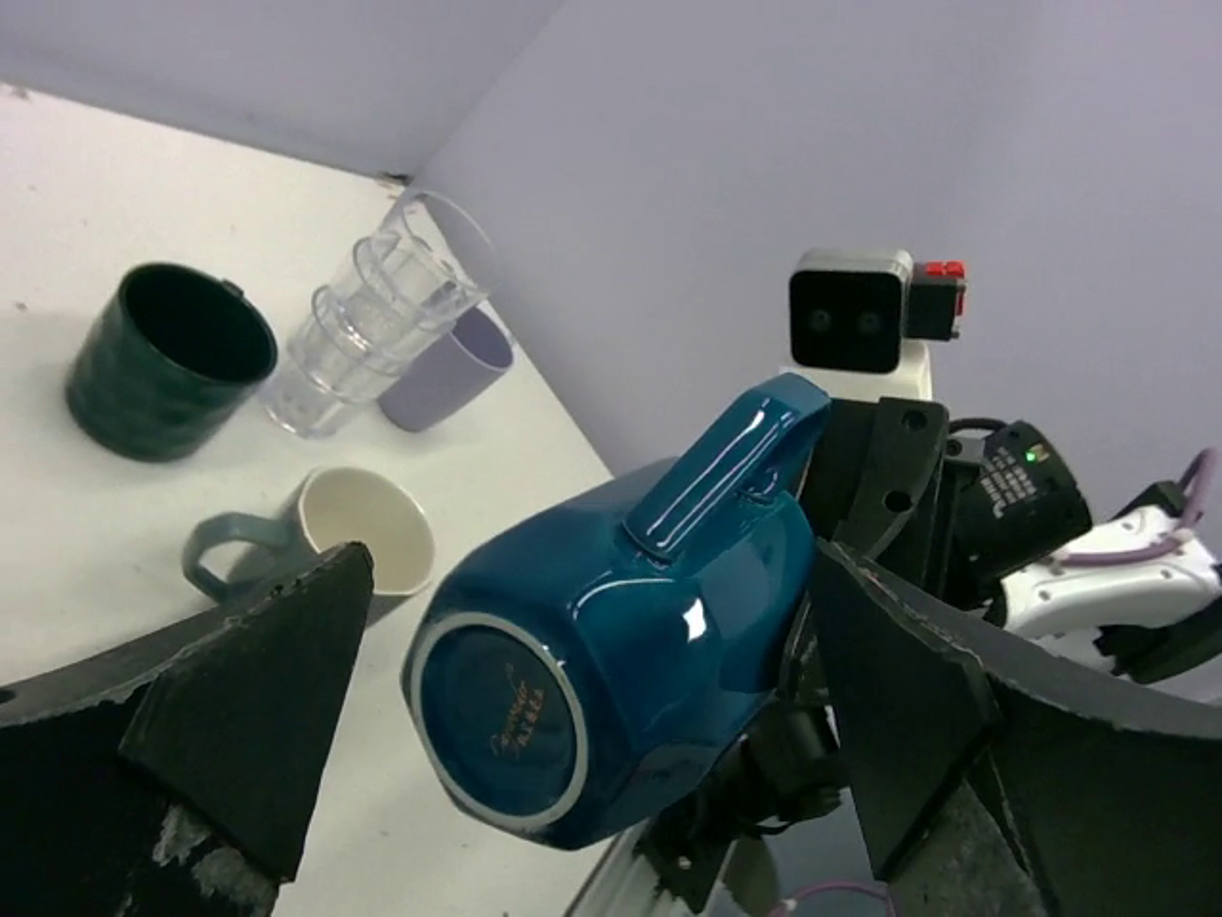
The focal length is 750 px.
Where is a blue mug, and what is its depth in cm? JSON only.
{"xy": [596, 654], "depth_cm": 14.2}
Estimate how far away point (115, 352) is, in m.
0.388
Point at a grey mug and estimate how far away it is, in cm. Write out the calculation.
Position in the image: (340, 505)
Opposite edges: (201, 522), (434, 554)
Size in pixels = √((434 − 201)² + (554 − 522)²) = 235 px
Physical size ≈ 11.7 cm
Distance = focal length × physical size ÷ size in pixels = 750 × 11.7 ÷ 235 = 37.3 cm
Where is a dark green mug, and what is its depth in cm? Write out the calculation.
Position in the image: (176, 333)
Opposite edges: (116, 452), (225, 281)
Size in pixels = √((225 − 116)² + (452 − 281)²) = 203 px
Physical size ≈ 11.8 cm
Distance = focal length × physical size ÷ size in pixels = 750 × 11.8 ÷ 203 = 43.6 cm
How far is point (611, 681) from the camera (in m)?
0.143
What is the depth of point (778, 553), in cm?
18.8
